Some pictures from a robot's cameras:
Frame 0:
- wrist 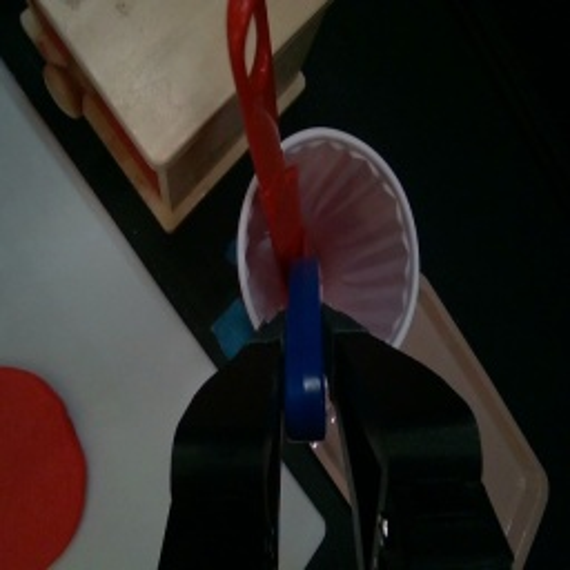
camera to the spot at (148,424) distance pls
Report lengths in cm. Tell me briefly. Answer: Maybe 23.5 cm.
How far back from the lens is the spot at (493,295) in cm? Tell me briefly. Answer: Roughly 33.1 cm.
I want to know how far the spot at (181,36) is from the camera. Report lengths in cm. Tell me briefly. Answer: Somewhere near 14.7 cm.
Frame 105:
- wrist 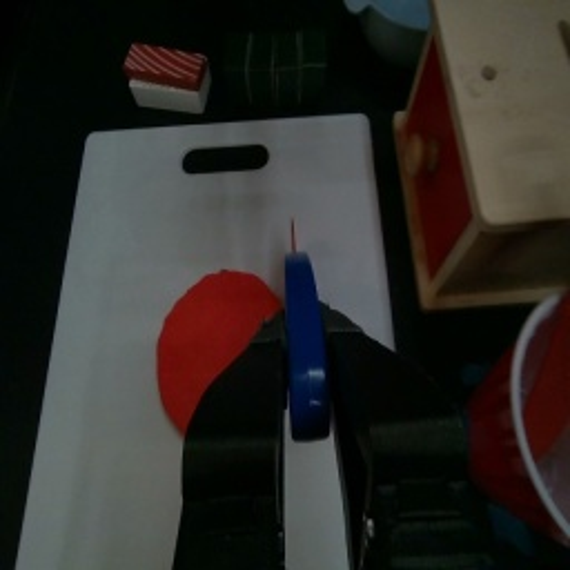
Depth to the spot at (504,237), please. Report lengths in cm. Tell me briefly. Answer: 20.0 cm from the camera.
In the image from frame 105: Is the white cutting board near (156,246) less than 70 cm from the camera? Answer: Yes.
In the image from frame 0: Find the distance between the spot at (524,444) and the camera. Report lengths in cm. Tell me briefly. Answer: Somewhere near 32.1 cm.
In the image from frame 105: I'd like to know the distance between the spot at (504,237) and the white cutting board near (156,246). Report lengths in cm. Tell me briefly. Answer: Estimated: 25.5 cm.
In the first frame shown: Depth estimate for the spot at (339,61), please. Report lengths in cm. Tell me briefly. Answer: 30.2 cm from the camera.
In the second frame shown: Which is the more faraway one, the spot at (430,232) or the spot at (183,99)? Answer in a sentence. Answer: That's the spot at (183,99).
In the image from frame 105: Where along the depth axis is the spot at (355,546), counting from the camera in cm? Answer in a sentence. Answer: The camera is 10.3 cm from the spot at (355,546).
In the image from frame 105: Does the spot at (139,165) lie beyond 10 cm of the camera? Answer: Yes.
